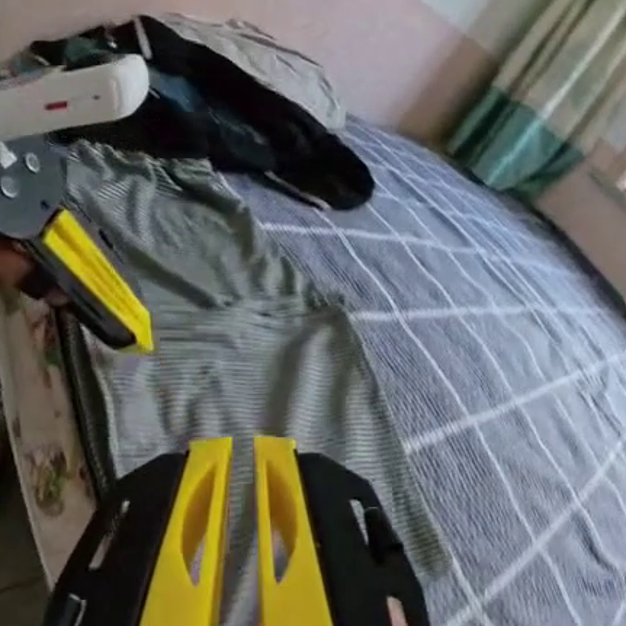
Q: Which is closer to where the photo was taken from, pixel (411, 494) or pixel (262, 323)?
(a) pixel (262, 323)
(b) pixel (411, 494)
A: b
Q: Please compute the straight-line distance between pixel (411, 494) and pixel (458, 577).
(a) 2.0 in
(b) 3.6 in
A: b
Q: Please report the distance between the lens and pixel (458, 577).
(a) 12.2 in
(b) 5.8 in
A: a
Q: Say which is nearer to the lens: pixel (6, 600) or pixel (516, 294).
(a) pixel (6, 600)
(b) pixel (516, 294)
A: a
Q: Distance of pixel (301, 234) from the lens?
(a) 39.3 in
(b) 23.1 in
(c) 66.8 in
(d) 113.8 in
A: b
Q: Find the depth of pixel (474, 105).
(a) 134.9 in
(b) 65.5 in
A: b
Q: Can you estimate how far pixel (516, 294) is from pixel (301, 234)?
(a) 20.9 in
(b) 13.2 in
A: a
